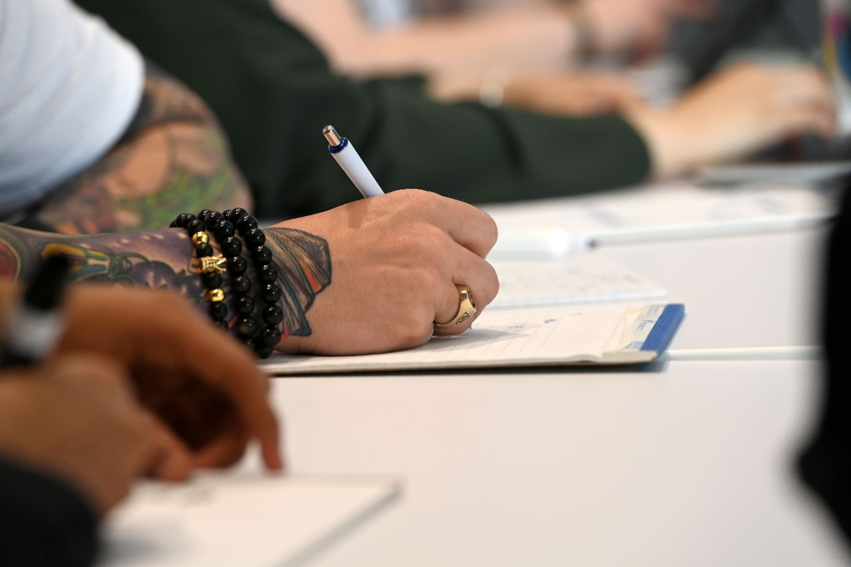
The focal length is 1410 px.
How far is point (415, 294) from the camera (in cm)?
67.6
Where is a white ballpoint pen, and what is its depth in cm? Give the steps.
Pixel: (352, 163)
Edges: (325, 127), (375, 195)
Span in the image = sqrt((375 - 325)^2 + (195 - 127)^2) = 84 px
Actual span ≈ 4.1 cm
Distance = focal length * actual span / span in the image = 1410 * 4.1 / 84 = 68.8 cm
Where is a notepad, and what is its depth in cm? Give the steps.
Pixel: (520, 340)
Edges: (264, 367), (680, 320)
Span in the image = sqrt((680 - 264)^2 + (367 - 320)^2) = 419 px
Actual span ≈ 19.9 cm
Distance = focal length * actual span / span in the image = 1410 * 19.9 / 419 = 67.0 cm
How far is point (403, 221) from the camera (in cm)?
69.5
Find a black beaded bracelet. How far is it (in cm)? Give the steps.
Pixel: (262, 278)
Edges: (246, 211), (270, 352)
Span in the image = sqrt((270 - 246)^2 + (352 - 211)^2) = 143 px
Actual span ≈ 6.8 cm
Distance = focal length * actual span / span in the image = 1410 * 6.8 / 143 = 67.0 cm
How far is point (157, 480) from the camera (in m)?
0.496
